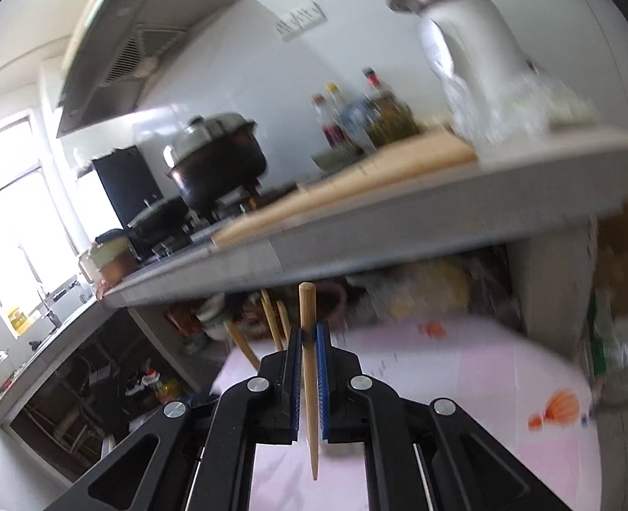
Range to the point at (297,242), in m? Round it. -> That's 0.39 meters.
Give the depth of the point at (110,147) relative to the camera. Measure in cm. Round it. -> Close to 129 centimeters.
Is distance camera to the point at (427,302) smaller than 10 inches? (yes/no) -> No.
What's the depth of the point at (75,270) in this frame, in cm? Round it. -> Around 131 centimeters.
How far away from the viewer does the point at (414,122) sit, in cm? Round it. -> About 56 centimeters.
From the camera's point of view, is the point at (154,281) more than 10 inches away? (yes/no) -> Yes.
